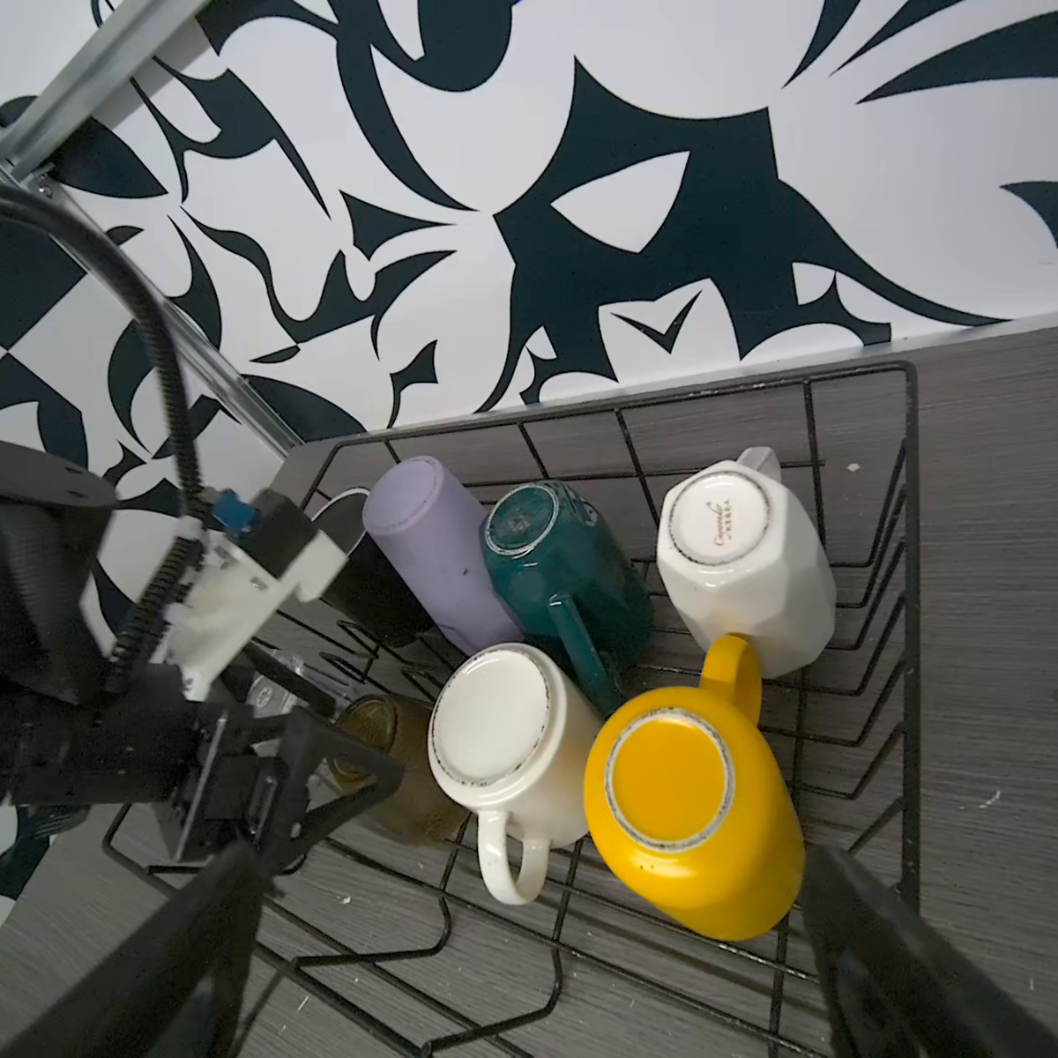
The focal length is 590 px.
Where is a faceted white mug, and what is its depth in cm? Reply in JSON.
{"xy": [742, 558], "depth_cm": 26.0}
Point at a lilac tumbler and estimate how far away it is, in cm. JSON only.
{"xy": [432, 549], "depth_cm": 36.4}
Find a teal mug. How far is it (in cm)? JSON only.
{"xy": [560, 567], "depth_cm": 32.3}
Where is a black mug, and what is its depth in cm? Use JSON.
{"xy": [368, 578], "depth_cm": 43.0}
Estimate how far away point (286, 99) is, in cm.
50.3
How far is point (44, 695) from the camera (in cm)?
21.9
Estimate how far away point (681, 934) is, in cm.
30.7
